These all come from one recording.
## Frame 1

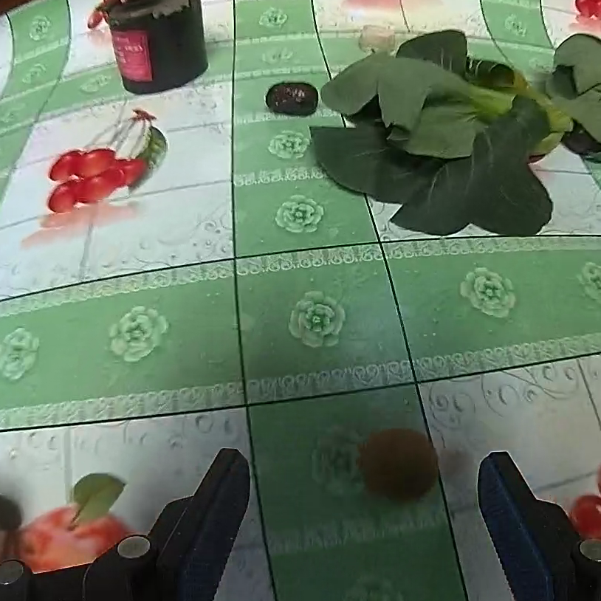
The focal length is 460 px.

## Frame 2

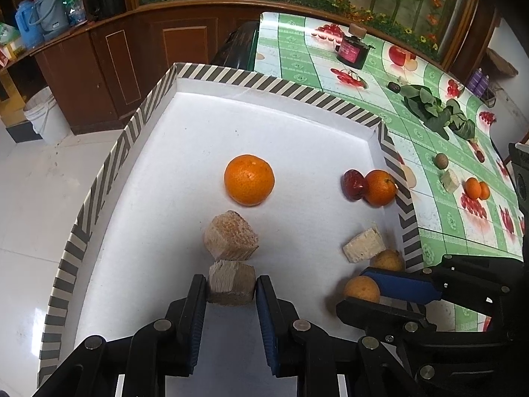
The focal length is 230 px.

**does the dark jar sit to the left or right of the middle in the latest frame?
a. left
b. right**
b.

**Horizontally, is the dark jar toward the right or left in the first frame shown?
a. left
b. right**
a.

